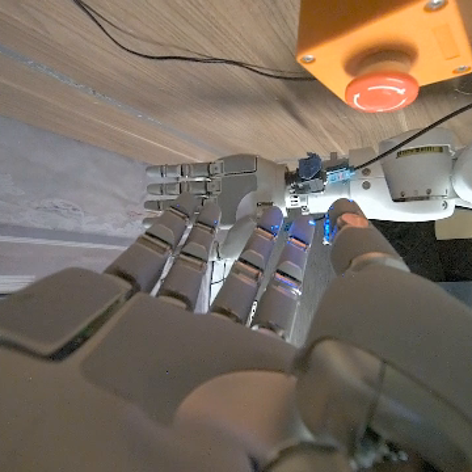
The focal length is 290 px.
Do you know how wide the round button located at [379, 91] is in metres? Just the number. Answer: 0.022
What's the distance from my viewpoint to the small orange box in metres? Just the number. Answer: 0.154
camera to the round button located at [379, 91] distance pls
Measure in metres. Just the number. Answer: 0.166
